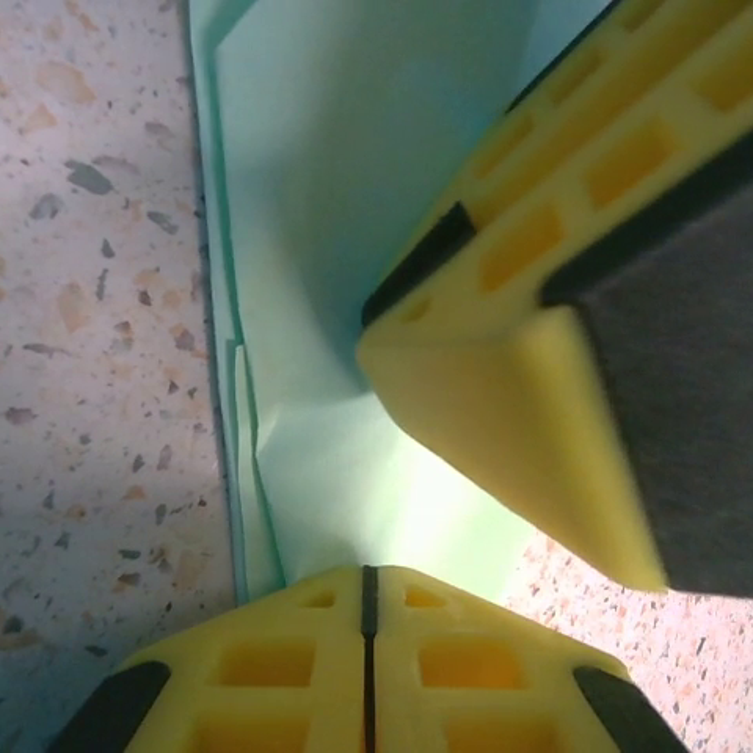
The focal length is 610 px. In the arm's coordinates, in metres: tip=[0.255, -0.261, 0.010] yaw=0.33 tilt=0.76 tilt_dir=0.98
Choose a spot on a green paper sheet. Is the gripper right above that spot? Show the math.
Green paper sheet: at (341, 109)
Going straight down, the gripper lands at: (356, 593)
Error right in the image ~ -0.004 m
Error up in the image ~ 0.073 m
Image right, in the arm's axes = (cos(yaw), sin(yaw)) = (cos(0.33), sin(0.33)) = (0.946, 0.324)
Image up, in the arm's axes = (-sin(yaw), cos(yaw)) = (-0.324, 0.946)
Move = error right * image right + error up * image up = -0.004 * (0.946, 0.324) + 0.073 * (-0.324, 0.946) = (-0.027, 0.068) m
New position = tip + move = (0.255, -0.261) + (-0.027, 0.068) = (0.228, -0.193) m
Distance to move = sqrt((-0.027)**2 + 0.068**2) = 0.073 m
Lined up (within 0.02 m)? 0.073 >= 0.02, so no
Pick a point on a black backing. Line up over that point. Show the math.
Black backing: at (717, 301)
Going straight down, the gripper lands at: (356, 593)
Error right in the image ~ -0.011 m (measured in the arm's xy plane; from this camera angle, the point appears right of the landing spot)
Error up in the image ~ 0.041 m
Image right, in the arm's axes = (cos(yaw), sin(yaw)) = (cos(0.33), sin(0.33)) = (0.946, 0.324)
Image up, in the arm's axes = (-sin(yaw), cos(yaw)) = (-0.324, 0.946)
Move = error right * image right + error up * image up = -0.011 * (0.946, 0.324) + 0.041 * (-0.324, 0.946) = (-0.024, 0.035) m
New position = tip + move = (0.255, -0.261) + (-0.024, 0.035) = (0.231, -0.226) m
Distance to move = sqrt((-0.024)**2 + 0.035**2) = 0.042 m
Lined up before the move (within 0.02 m)? 0.042 >= 0.02, so no
